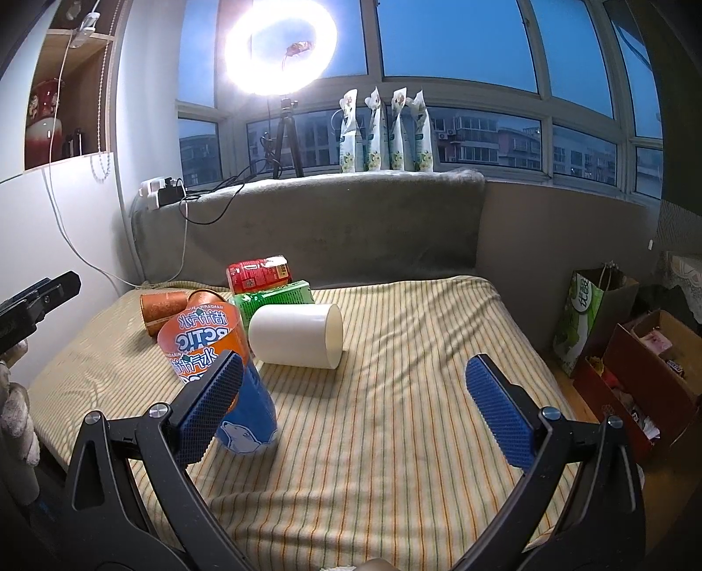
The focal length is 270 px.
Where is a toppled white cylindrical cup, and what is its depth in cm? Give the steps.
Position in the image: (296, 334)
Opposite edges: (295, 304), (295, 366)
Span in the image = 366 - 304 = 62 px
Actual span ≈ 6.6 cm
Distance = focal length * actual span / span in the image = 270 * 6.6 / 62 = 28.7 cm
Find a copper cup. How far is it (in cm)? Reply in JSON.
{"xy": [162, 306], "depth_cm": 35.3}
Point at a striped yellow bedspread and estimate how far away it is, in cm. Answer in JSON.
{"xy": [386, 462], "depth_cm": 17.7}
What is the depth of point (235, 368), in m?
0.099
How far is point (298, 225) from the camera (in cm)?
50.1
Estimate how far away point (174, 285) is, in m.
0.546
